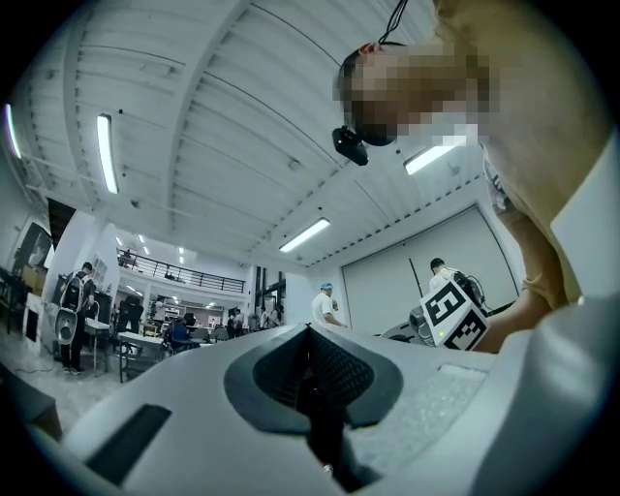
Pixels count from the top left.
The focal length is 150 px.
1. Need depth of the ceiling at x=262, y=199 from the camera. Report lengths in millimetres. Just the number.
2028
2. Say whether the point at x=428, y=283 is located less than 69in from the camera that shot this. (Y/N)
N
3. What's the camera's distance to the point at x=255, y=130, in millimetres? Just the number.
1181
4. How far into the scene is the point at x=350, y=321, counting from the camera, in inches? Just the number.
134.1
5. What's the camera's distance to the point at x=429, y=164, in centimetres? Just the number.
159.9
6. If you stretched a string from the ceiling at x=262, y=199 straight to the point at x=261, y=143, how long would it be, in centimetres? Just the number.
82.5
